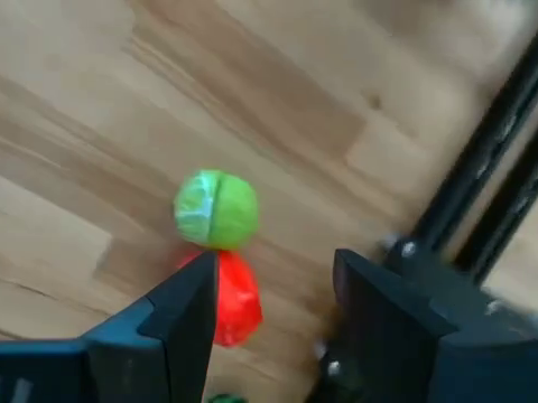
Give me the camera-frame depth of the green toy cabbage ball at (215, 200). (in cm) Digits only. 21.7
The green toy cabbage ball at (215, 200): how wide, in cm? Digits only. 5.1
